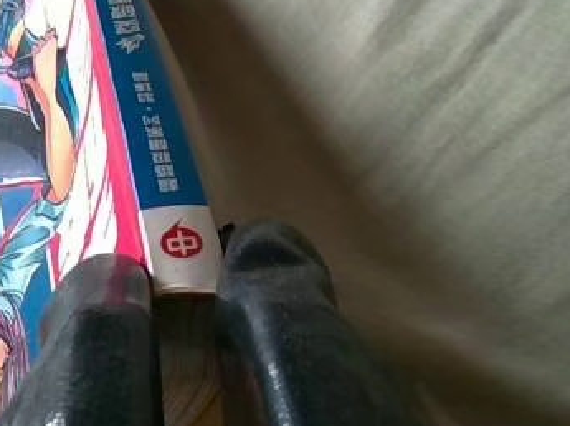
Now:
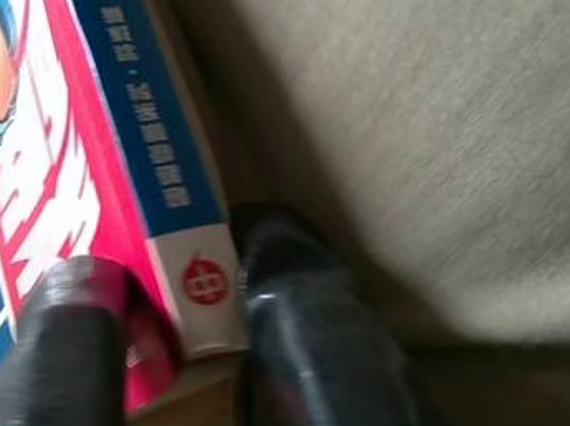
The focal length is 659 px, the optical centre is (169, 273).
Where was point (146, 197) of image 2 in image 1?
moved
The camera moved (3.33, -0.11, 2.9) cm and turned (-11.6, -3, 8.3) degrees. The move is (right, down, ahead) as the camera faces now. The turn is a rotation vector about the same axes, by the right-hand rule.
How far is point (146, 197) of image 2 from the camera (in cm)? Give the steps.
Match in image 1: it moved, so can't triangulate
Depth by eye ≈ 9.4 cm
